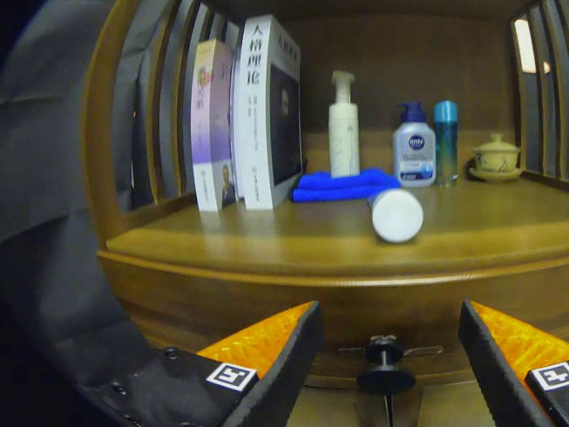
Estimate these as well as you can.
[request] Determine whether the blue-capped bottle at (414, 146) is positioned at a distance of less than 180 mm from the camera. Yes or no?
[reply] No.
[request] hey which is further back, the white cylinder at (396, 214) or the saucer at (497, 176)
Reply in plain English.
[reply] It's the saucer.
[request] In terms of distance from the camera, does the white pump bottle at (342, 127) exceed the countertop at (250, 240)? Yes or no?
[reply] Yes.
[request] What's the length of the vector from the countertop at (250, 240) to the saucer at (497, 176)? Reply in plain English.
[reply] Just about 350 mm.
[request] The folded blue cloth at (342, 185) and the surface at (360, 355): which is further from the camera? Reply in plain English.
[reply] The folded blue cloth at (342, 185) is further away.
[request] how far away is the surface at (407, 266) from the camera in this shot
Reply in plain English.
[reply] The depth is 159 mm.
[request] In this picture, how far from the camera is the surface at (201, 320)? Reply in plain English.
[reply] 214 mm, roughly.
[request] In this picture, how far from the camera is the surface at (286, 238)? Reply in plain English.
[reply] It's roughly 235 mm from the lens.
